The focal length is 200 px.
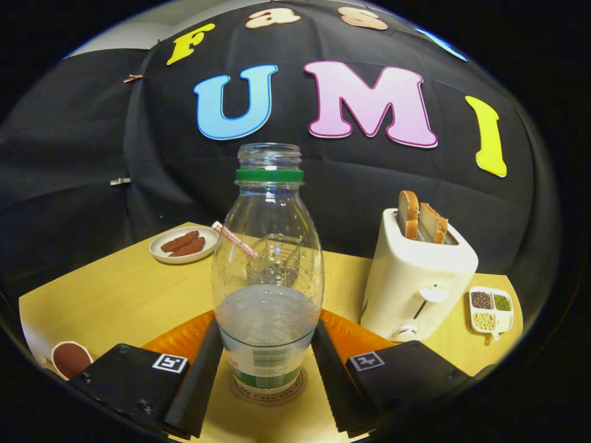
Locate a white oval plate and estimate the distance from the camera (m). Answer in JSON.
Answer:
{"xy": [183, 244], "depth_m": 0.481}

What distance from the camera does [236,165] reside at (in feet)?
1.984

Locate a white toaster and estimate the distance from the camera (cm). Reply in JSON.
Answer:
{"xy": [414, 274], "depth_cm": 17.3}

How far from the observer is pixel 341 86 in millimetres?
404

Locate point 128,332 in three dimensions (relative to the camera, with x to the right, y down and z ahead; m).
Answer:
(-0.263, 0.207, 0.189)

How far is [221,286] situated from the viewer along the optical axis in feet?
0.306

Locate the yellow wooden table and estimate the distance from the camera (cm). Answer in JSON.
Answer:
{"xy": [115, 295], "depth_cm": 26.8}

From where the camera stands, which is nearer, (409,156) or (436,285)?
(436,285)

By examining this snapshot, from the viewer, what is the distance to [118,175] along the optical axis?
2.264 feet

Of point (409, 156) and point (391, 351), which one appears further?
point (409, 156)

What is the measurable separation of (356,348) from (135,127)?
3.944 feet

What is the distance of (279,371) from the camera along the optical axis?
101mm

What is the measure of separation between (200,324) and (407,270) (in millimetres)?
192

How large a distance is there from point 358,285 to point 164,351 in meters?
0.360

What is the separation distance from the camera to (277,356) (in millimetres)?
94

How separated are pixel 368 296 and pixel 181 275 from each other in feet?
1.219

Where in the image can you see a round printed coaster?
(269, 394)

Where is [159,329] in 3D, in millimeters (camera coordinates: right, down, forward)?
(-207, 194, 217)

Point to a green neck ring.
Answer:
(269, 176)

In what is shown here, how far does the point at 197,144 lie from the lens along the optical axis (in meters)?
0.627

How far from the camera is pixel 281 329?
91 millimetres

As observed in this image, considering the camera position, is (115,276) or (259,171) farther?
(115,276)
